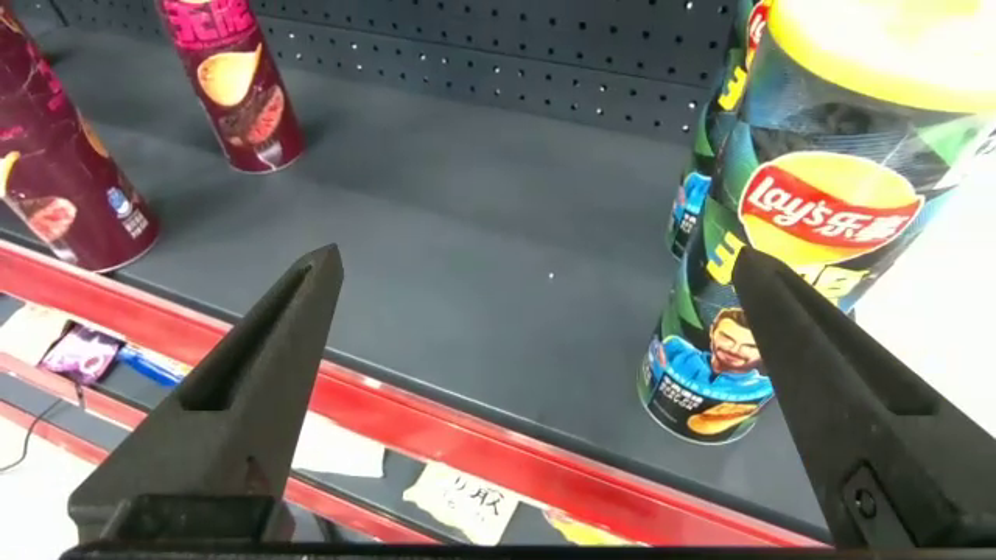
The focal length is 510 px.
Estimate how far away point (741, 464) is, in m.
0.261
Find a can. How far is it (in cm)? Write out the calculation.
Pixel: (212, 28)
Edge pixels: (197, 94), (272, 60)
Span in pixels = √((272 − 197)² + (94 − 60)²) = 82 px
Actual span ≈ 5.8 cm
Depth = focal length × actual span / span in pixels = 510 × 5.8 / 82 = 36.1 cm
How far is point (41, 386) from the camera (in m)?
0.817
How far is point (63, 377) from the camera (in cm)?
77.3
